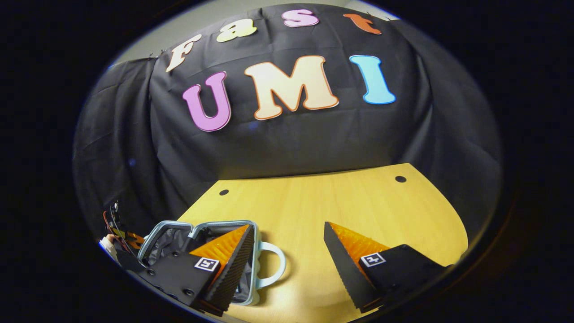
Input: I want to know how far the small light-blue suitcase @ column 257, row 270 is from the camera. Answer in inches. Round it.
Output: 9 inches
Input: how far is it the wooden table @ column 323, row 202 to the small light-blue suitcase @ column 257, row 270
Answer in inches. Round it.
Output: 14 inches
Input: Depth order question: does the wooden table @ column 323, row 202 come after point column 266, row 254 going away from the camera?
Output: Yes
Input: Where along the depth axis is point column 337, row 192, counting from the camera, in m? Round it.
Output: 0.54 meters
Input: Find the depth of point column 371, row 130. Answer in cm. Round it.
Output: 56 centimeters
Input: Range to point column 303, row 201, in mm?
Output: 534 millimeters
